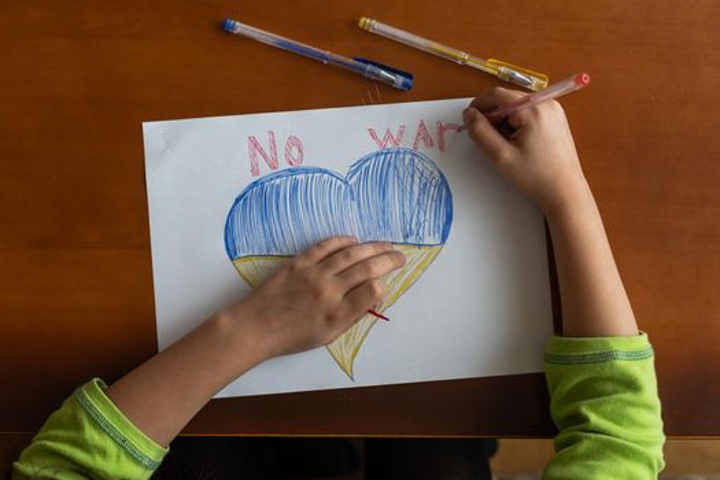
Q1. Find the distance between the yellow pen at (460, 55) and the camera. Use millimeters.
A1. That's 637 mm.

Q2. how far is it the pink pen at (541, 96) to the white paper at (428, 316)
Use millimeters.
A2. Around 178 mm.

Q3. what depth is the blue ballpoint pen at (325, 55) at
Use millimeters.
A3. Around 640 mm.

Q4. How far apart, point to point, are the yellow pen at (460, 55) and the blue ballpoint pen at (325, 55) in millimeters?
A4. approx 101 mm

